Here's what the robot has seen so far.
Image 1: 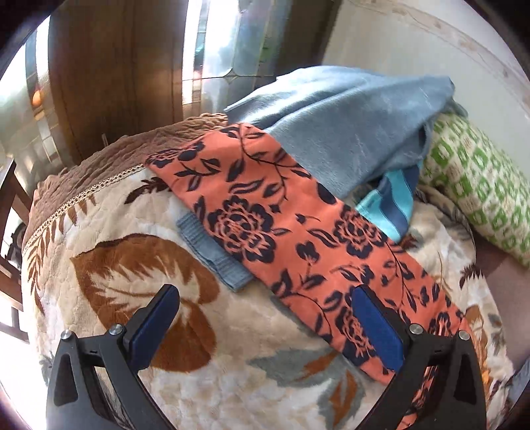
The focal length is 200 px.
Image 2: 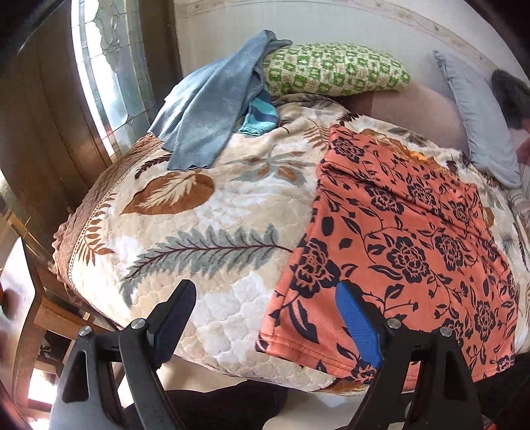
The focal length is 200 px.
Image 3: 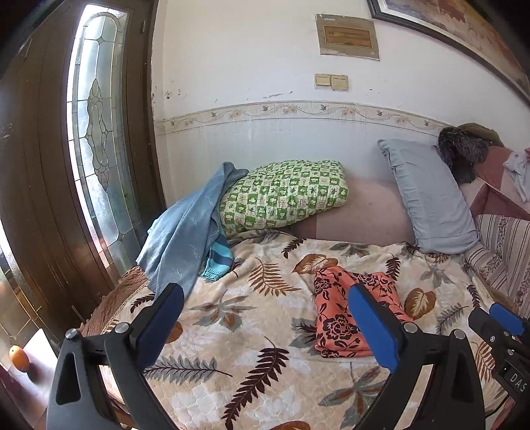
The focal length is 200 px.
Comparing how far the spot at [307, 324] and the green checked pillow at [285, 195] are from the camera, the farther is the green checked pillow at [285, 195].
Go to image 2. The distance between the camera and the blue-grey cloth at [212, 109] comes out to 0.445m.
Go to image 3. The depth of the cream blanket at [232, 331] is 0.418m.
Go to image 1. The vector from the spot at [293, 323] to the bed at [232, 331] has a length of 0.053m.
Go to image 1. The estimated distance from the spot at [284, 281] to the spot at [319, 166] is 0.162m.
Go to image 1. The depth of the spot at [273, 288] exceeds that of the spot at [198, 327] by 0.034m.
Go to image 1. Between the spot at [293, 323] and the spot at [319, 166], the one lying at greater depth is the spot at [319, 166].
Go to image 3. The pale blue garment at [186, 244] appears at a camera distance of 0.661m.
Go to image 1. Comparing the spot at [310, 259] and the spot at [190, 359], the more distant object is the spot at [310, 259].
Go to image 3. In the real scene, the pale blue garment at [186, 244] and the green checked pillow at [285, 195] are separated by 0.398m, point to point.
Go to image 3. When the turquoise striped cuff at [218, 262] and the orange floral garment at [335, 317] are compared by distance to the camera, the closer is the orange floral garment.
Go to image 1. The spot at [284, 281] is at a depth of 0.174m.
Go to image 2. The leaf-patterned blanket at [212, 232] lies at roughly 0.258m from the camera.
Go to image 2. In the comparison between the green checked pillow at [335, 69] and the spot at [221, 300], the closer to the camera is the spot at [221, 300].
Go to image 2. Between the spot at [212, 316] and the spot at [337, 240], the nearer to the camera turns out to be the spot at [212, 316].
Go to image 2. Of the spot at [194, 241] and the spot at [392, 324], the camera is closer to the spot at [392, 324].
